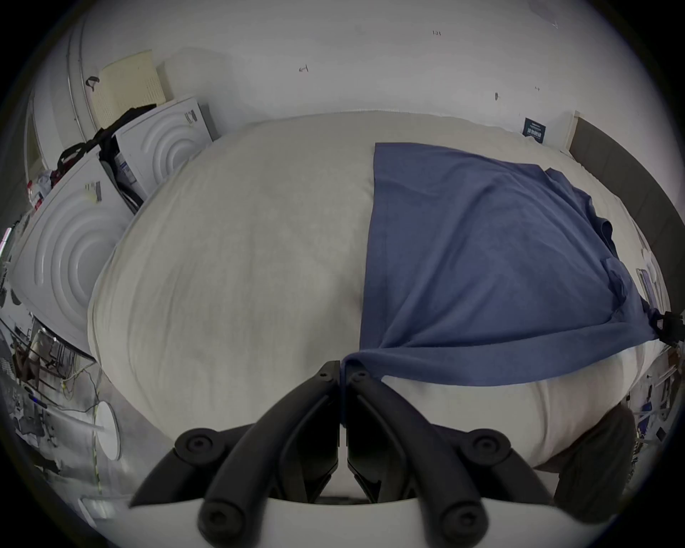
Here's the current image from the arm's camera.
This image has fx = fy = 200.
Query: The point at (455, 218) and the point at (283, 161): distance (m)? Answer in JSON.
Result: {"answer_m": 0.363}
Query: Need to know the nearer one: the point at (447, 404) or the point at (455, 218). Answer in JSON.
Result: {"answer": "point at (447, 404)"}
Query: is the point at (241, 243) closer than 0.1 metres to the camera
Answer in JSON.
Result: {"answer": false}
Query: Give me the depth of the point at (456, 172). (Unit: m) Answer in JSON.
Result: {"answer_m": 0.298}
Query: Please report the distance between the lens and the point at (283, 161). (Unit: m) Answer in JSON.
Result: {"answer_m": 0.388}
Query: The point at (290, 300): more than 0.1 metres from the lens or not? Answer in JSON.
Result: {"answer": true}
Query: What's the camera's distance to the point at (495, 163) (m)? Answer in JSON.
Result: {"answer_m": 0.327}
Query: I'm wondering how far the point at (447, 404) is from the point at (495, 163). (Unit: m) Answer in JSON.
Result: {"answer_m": 0.484}
